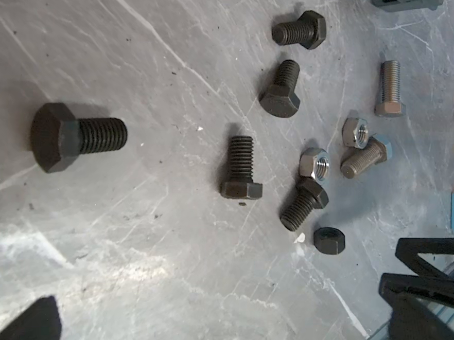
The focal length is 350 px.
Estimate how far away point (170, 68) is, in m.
0.18
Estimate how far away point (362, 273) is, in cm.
33.4
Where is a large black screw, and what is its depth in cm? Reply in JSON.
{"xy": [65, 137], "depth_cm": 12.4}
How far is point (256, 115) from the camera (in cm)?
22.2
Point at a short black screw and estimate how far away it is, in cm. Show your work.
Position in the image: (237, 186)
Endpoints: (241, 136), (241, 198)
Span in the image = 198 - 136 = 62 px
Real span: about 3.3 cm
Distance from the camera = focal length * real span / span in the image = 350 * 3.3 / 62 = 18.6 cm
